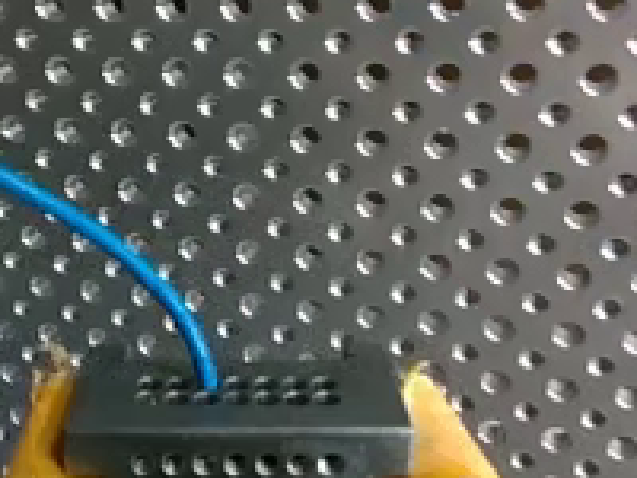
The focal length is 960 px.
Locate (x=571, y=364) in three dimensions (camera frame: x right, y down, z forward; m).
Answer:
(0.079, 0.040, 0.310)

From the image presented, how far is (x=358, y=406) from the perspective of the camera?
11.6 centimetres

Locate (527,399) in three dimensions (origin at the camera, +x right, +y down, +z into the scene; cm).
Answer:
(6.7, 5.2, 31.9)

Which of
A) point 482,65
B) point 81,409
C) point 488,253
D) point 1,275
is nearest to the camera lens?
point 81,409

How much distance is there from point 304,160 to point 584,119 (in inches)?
3.18

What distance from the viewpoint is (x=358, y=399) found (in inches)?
4.62

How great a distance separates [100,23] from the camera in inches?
11.51

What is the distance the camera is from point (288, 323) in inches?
12.80

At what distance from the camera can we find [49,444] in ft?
0.374

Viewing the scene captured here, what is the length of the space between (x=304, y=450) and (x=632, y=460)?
237 mm

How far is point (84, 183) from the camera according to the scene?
0.322 m

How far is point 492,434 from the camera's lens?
33.0cm

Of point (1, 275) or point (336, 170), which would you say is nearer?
point (336, 170)

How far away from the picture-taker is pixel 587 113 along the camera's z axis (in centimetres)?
27.5

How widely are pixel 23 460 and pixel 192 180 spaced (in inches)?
7.99

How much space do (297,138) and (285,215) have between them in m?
0.026

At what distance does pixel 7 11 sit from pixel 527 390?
20.5 cm

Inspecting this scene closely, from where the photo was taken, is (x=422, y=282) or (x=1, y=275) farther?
(x=1, y=275)

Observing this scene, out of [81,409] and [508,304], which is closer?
[81,409]

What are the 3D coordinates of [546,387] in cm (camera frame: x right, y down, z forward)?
(7.2, 4.8, 31.5)

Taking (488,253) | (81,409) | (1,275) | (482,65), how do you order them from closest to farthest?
(81,409) < (482,65) < (488,253) < (1,275)

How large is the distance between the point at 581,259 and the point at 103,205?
15.3 cm

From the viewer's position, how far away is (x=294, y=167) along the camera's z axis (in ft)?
0.983
